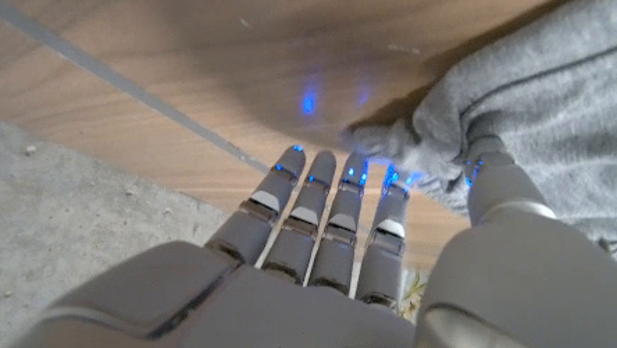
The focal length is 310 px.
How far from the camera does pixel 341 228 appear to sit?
0.12 metres

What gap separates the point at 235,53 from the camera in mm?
143

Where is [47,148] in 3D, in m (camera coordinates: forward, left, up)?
(0.348, 0.249, 0.019)

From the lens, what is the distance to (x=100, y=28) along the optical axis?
154 millimetres

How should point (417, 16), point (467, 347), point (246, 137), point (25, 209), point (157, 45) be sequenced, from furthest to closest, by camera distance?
point (25, 209)
point (246, 137)
point (157, 45)
point (417, 16)
point (467, 347)

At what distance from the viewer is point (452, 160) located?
4.81 inches

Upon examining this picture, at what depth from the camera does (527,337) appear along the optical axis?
37 mm

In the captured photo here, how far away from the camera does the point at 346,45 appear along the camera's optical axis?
12.0 cm

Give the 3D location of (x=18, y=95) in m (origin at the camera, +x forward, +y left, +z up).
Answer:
(0.251, 0.194, 0.046)

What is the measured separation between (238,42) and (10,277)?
0.34m

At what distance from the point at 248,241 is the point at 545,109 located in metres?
0.10

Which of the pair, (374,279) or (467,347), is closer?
(467,347)

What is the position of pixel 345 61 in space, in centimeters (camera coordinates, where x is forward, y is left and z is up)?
(12.8, -1.6, 4.0)

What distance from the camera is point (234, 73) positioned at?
15.6cm

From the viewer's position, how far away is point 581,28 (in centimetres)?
7.6

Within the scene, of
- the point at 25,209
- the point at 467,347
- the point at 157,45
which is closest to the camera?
the point at 467,347

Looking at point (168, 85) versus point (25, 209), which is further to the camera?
point (25, 209)

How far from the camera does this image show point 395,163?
141 millimetres

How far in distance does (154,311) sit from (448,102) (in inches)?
3.97

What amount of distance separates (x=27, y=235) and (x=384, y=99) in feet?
1.20

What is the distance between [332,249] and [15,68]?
0.22 metres

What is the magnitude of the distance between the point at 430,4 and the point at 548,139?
62 millimetres

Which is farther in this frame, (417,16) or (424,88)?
(424,88)
